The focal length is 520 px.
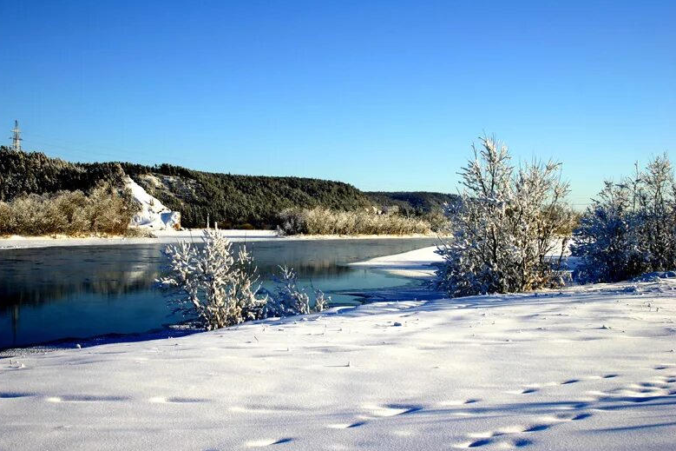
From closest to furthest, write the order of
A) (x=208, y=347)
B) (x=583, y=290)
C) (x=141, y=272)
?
1. (x=208, y=347)
2. (x=583, y=290)
3. (x=141, y=272)

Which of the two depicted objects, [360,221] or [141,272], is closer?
[141,272]

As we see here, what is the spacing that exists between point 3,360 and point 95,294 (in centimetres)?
951

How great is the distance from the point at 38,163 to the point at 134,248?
41.2 metres

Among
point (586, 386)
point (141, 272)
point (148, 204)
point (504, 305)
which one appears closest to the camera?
point (586, 386)

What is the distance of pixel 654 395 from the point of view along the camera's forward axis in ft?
12.0

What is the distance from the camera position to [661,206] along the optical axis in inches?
617

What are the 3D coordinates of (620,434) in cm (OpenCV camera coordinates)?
(147, 108, 274)

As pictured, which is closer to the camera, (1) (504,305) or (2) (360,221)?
(1) (504,305)

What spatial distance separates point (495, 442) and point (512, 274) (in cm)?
998

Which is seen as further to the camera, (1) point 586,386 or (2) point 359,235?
(2) point 359,235

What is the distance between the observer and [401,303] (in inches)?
406

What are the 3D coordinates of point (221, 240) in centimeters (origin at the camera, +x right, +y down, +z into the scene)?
(-239, 30, 1078)

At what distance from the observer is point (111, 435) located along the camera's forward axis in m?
3.06

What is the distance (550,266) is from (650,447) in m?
11.2

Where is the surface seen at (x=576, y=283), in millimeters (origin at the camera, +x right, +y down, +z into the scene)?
(7244, 1766, 15939)

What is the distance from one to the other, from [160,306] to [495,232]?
850 centimetres

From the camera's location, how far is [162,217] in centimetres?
6553

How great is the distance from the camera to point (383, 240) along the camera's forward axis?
60807 millimetres

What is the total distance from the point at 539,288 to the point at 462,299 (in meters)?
3.32

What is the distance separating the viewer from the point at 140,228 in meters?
51.5

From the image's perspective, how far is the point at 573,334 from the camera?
6025 millimetres

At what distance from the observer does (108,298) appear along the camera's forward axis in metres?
14.4
